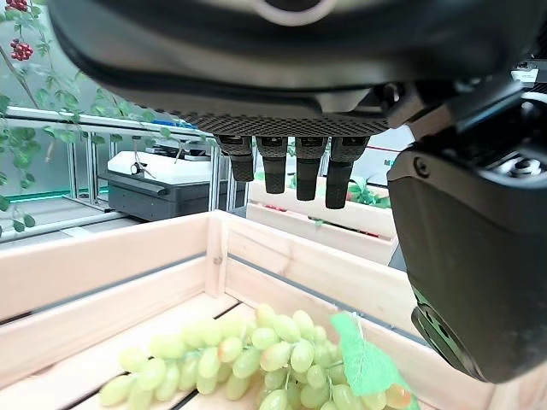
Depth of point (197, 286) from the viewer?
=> 384mm.
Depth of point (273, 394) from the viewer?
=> 234mm.
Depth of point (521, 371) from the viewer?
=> 67mm.
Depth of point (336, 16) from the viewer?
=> 38mm.
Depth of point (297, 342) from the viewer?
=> 253mm.
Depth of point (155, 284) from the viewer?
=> 335mm.
